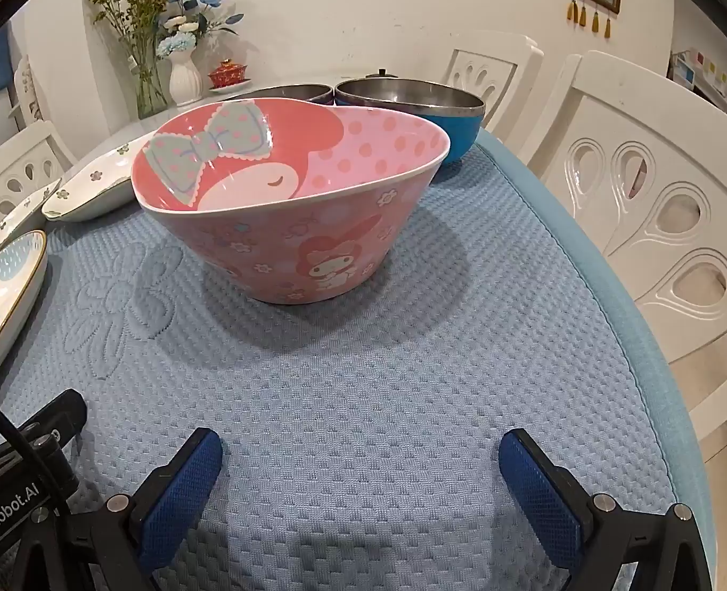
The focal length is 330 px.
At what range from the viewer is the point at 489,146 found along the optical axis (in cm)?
26.9

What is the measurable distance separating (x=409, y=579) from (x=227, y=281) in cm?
14.3

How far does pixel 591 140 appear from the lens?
241 mm

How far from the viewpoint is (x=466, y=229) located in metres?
0.17

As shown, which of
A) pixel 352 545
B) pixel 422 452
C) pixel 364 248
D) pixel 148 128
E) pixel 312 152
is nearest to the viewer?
pixel 352 545

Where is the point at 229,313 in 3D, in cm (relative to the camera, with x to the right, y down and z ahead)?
(-5.8, 0.7, 13.4)

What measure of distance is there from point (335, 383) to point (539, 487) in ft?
0.24

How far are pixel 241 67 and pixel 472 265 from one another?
2.823ft

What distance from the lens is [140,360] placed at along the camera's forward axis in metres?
0.12

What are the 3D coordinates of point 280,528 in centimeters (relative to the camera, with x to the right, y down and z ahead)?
(-2.4, 6.6, 7.4)

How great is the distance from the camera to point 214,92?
69.1cm

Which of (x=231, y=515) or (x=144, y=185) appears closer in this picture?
(x=231, y=515)

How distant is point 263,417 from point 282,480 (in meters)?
0.02

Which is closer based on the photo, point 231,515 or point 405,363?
point 231,515

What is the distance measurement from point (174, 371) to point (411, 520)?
0.337ft

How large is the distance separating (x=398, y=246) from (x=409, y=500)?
0.12 meters

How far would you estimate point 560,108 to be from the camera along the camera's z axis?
0.891 feet

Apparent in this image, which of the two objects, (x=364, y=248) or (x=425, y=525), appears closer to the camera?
(x=425, y=525)

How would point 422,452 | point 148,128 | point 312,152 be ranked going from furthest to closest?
point 148,128 > point 312,152 > point 422,452

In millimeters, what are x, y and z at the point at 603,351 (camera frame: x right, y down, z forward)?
(105, 21, 114)

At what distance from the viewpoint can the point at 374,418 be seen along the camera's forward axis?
10.0 cm

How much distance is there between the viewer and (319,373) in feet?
0.37

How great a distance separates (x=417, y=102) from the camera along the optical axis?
24.8 cm
